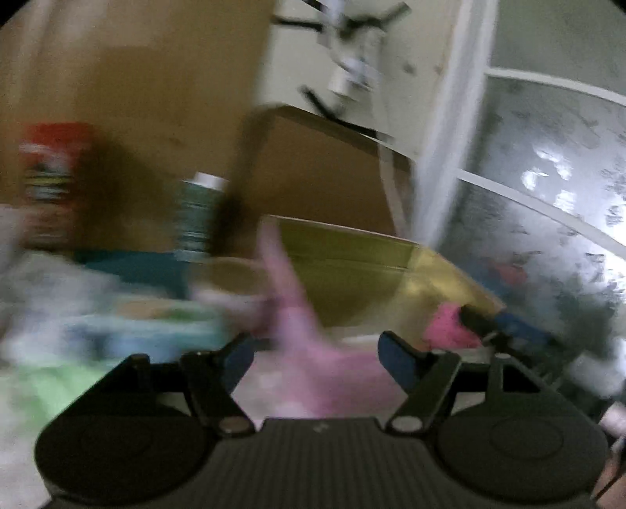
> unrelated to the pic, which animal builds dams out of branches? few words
the beaver
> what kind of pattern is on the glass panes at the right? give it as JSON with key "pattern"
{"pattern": "floral"}
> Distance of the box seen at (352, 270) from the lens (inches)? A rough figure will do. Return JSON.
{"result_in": 19}
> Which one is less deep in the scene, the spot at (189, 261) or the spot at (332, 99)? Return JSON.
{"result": "spot at (189, 261)"}
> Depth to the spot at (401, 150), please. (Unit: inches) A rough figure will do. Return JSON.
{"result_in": 22}
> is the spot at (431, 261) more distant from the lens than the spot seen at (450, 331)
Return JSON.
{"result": true}
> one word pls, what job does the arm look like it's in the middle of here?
Sorting
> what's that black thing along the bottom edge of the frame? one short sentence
It's the robot's own two-fingered gripper.
